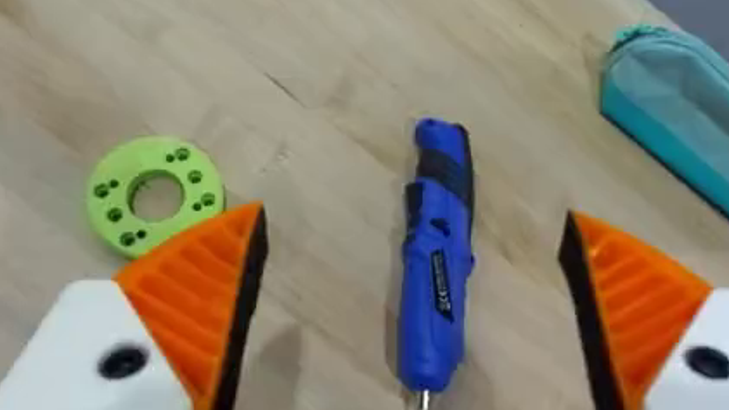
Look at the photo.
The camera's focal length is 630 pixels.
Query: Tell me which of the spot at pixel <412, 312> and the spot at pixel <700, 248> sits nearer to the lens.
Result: the spot at pixel <412, 312>
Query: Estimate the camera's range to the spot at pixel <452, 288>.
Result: about 41.7 cm
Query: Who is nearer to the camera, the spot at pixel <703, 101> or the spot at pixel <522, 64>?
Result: the spot at pixel <703, 101>
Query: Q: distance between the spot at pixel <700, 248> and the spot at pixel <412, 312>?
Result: about 26.4 cm
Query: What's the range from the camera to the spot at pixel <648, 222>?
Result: about 50.1 cm
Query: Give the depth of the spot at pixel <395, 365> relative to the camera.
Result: about 43.7 cm
